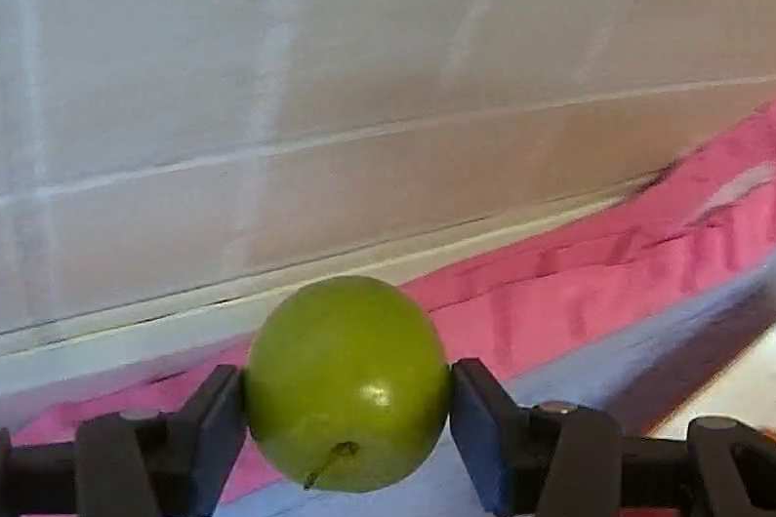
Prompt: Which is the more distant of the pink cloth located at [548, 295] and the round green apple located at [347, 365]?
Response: the pink cloth

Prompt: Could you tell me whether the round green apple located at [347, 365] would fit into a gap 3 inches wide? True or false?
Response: true

